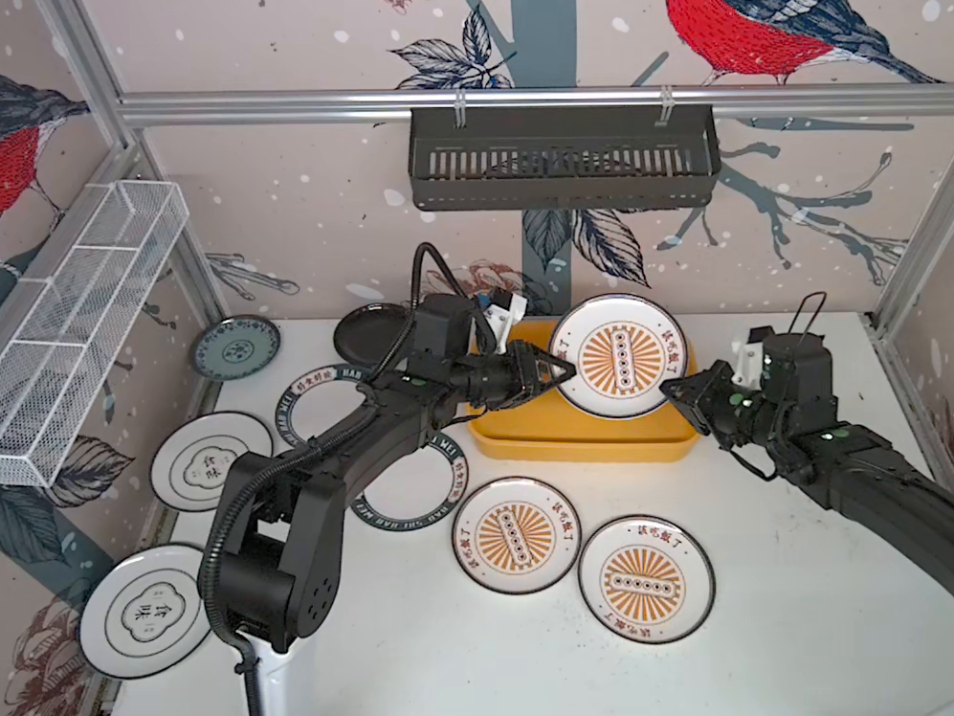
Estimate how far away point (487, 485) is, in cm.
99.0
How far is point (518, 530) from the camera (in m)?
0.967
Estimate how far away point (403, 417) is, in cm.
67.3
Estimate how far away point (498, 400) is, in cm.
83.7
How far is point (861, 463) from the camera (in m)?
0.617
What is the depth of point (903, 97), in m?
0.940
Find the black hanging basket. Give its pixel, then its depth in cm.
(488, 164), 107.5 cm
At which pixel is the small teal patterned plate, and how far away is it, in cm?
(238, 345), 120.3 cm
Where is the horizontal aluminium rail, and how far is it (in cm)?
(418, 98), 96.6 cm
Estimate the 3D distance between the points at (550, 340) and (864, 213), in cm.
57.7
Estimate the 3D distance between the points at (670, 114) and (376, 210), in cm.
46.6
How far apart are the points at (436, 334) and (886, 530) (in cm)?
46.3
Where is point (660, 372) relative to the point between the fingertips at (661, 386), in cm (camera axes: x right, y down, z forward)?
0.0, -1.7, 0.7
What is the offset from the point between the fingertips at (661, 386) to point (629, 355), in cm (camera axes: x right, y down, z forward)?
-3.7, -4.0, 2.7
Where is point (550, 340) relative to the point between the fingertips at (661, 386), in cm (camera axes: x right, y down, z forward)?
-13.8, -6.0, 3.3
